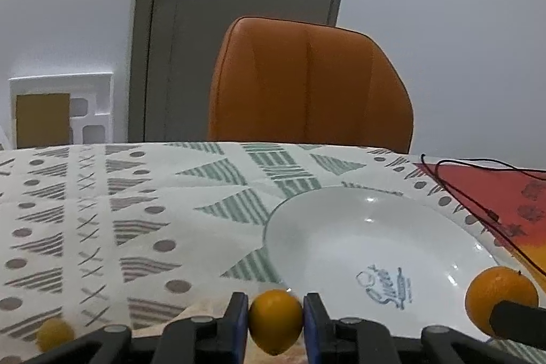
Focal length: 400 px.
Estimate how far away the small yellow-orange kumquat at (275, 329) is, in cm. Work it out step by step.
Actual size ≈ 2.3 cm
Endpoints: (275, 289), (275, 355)
Apparent size = 355 - 289 = 66 px
Depth = focal length · actual size / apparent size = 400 · 2.3 / 66 = 13.9 cm
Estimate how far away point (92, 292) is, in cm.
25.5
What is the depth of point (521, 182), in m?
0.639
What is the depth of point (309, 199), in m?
0.358
